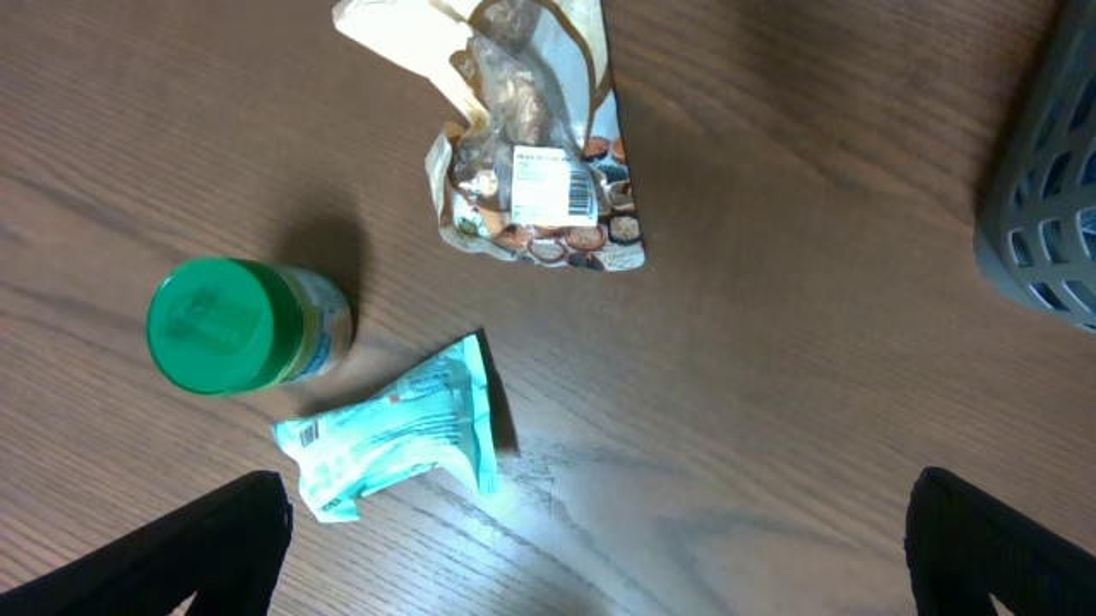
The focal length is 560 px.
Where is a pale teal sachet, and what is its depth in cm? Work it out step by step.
Pixel: (416, 428)
Opposite edges: (300, 494), (489, 410)
Span in pixels = √((489 - 300)² + (494 - 410)²) = 207 px
True span ≈ 10.9 cm
Depth = focal length × true span / span in pixels = 560 × 10.9 / 207 = 29.5 cm
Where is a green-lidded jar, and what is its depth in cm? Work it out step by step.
Pixel: (249, 327)
Opposite edges: (249, 262), (249, 390)
Span in pixels = 390 - 262 = 128 px
True span ≈ 6.0 cm
Depth = focal length × true span / span in pixels = 560 × 6.0 / 128 = 26.2 cm
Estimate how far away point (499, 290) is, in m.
0.327
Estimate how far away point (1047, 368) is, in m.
0.297
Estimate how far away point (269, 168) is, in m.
0.344
